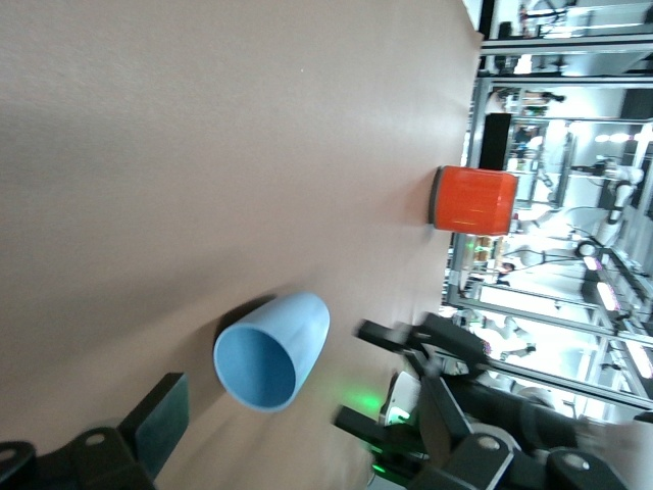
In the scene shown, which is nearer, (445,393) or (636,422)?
(445,393)

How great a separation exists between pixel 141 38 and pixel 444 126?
0.967 m

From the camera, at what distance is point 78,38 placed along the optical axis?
0.195 meters

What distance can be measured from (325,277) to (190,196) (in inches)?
10.57

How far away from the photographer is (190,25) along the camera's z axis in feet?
0.837

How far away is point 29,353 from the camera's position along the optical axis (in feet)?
0.651

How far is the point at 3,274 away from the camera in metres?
0.183

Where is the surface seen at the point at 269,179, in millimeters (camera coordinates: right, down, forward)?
(-55, -65, 367)

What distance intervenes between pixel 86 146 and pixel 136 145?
0.031 m

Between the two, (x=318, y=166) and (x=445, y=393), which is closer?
(x=445, y=393)

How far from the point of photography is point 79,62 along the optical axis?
197 millimetres

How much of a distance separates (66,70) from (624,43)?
1.508 meters

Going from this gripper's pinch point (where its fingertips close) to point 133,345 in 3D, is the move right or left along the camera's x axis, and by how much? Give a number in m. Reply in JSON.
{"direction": "left", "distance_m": 0.118}

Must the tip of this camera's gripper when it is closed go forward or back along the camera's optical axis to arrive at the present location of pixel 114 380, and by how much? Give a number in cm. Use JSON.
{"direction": "forward", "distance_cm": 8.4}

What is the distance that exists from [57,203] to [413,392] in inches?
42.34

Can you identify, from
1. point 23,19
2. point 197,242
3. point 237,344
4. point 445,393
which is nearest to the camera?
point 445,393

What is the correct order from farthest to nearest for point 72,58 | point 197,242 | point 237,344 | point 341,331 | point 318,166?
1. point 341,331
2. point 318,166
3. point 237,344
4. point 197,242
5. point 72,58

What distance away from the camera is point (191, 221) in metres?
0.286

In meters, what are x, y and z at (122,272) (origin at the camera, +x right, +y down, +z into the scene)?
(-0.126, 0.014, 0.240)

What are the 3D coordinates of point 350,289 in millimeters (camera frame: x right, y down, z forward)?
(32, 62, 615)

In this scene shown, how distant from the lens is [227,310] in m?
0.342

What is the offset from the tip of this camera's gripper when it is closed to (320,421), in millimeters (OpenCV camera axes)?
(-3, 196, 428)

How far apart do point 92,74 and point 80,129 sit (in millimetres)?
30

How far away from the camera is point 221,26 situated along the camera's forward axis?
28.1 centimetres

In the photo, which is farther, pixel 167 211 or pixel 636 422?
pixel 636 422

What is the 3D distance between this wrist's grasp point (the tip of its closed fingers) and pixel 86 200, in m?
0.158

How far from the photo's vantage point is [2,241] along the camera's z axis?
18.0cm
